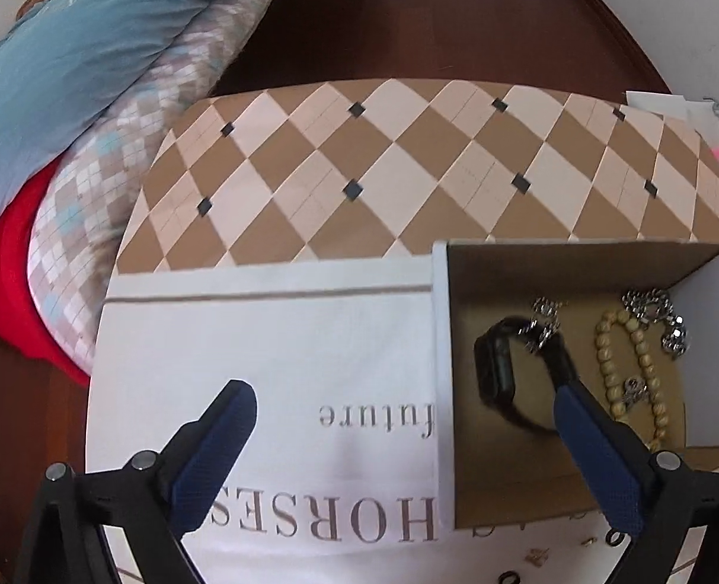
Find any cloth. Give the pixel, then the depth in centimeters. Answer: (282, 349), 22.0 centimetres
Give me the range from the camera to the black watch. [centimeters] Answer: About 16.5 centimetres
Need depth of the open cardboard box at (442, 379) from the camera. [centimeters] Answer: About 13.2 centimetres
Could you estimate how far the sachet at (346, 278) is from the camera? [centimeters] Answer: No sachet in view
